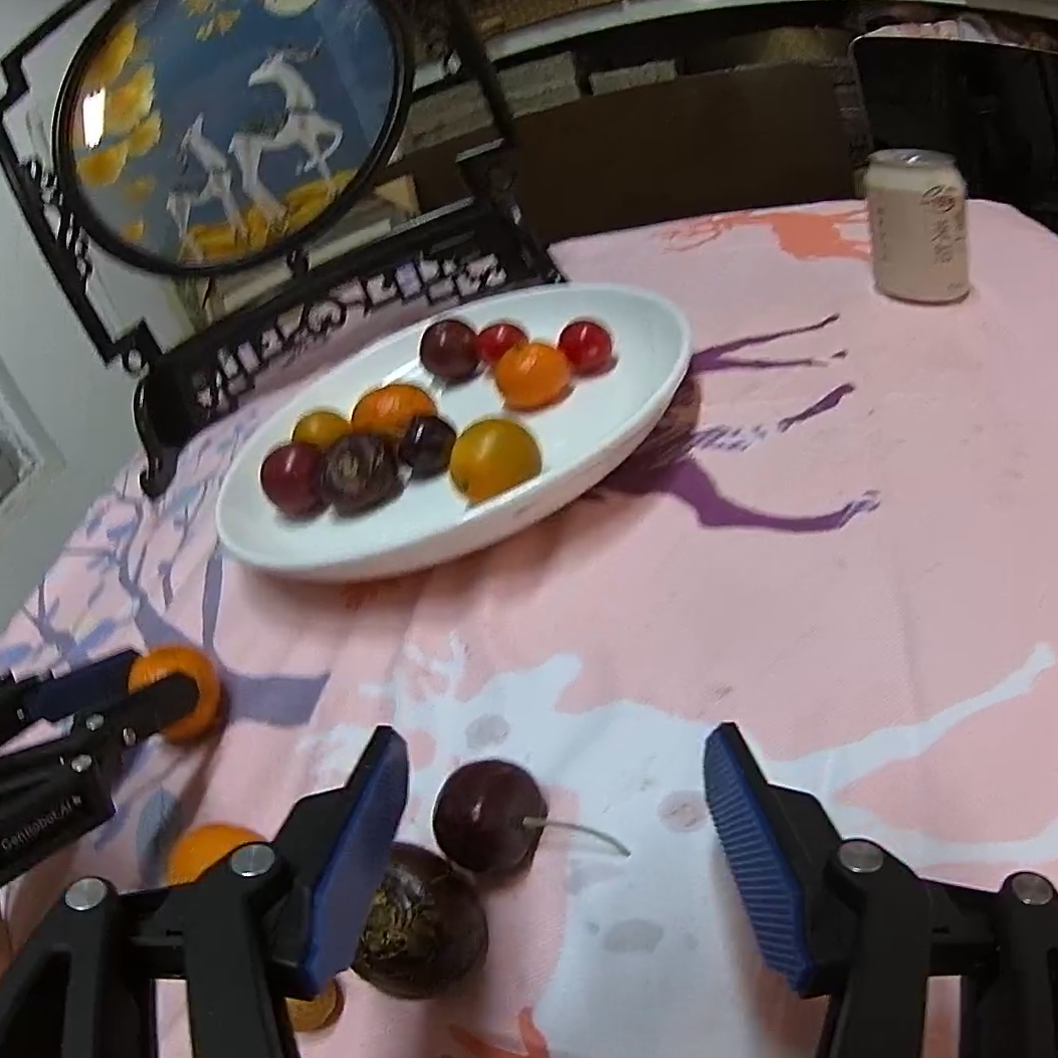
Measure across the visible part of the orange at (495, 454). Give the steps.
Real size ≈ 3.5 cm
Edge pixels: (450, 477), (532, 436)
Apparent size = √((532 − 450)² + (477 − 436)²) = 92 px
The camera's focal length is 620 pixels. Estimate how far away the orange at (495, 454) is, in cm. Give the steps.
Depth = focal length × real size ÷ apparent size = 620 × 3.5 ÷ 92 = 23.6 cm
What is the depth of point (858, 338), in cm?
28.2
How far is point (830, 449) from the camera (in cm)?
22.7
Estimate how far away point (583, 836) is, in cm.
15.3
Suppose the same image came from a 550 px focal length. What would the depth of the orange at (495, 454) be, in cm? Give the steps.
Depth = focal length × real size ÷ apparent size = 550 × 3.5 ÷ 92 = 20.9 cm
